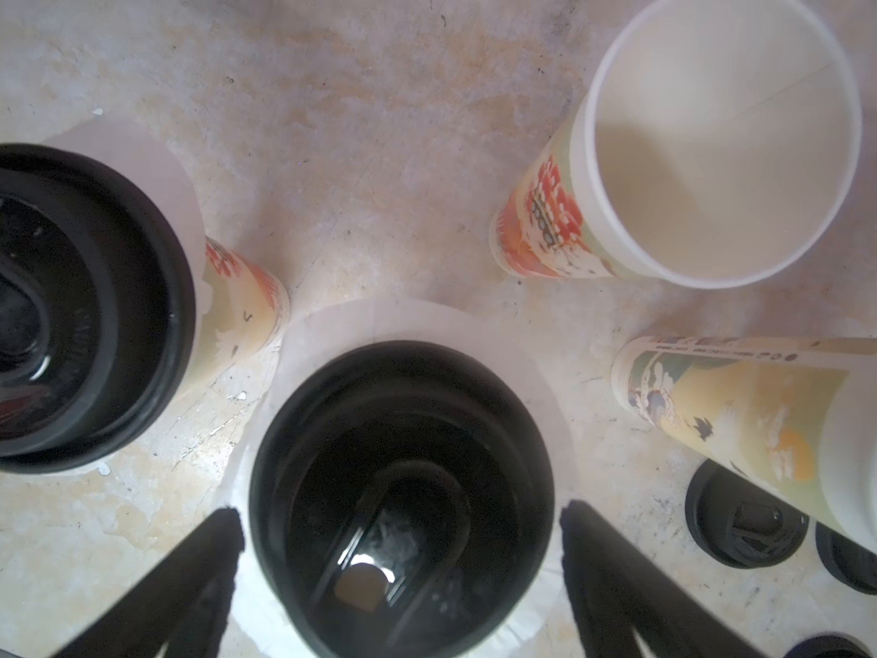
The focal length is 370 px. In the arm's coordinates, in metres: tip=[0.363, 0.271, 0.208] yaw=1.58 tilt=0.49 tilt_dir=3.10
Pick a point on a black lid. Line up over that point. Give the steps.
Black lid: at (402, 494)
Spot straight below the gripper: (398, 531)
Offset right in the picture: about 0.001 m
Offset up in the picture: about 0.009 m
Picture right, in the arm's axes = (cos(yaw), sin(yaw)) = (cos(1.58), sin(1.58)) = (-0.009, 1.000)
Picture up, in the arm's axes = (-sin(yaw), cos(yaw)) = (-1.000, -0.009)
Move = offset right * picture right + offset up * picture up = 0.001 * (-0.009, 1.000) + 0.009 * (-1.000, -0.009) = (-0.009, 0.001) m
Target = tip + move = (0.363, 0.271) + (-0.009, 0.001) = (0.354, 0.272) m
Length of the move = sqrt((-0.009)^2 + 0.001^2) = 0.009 m
Lined up already (within 0.02 m)? 0.009 < 0.02, so yes
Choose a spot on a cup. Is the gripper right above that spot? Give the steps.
Cup: at (804, 413)
Spot straight below the gripper: (398, 531)
Offset right in the picture: about 0.164 m
Offset up in the picture: about 0.020 m
Picture right, in the arm's axes = (cos(yaw), sin(yaw)) = (cos(1.58), sin(1.58)) = (-0.009, 1.000)
Picture up, in the arm's axes = (-sin(yaw), cos(yaw)) = (-1.000, -0.009)
Move = offset right * picture right + offset up * picture up = 0.164 * (-0.009, 1.000) + 0.020 * (-1.000, -0.009) = (-0.021, 0.164) m
Target = tip + move = (0.363, 0.271) + (-0.021, 0.164) = (0.342, 0.435) m
Length of the move = sqrt((-0.021)^2 + 0.164^2) = 0.165 m
Lined up (within 0.02 m)? 0.165 >= 0.02, so no
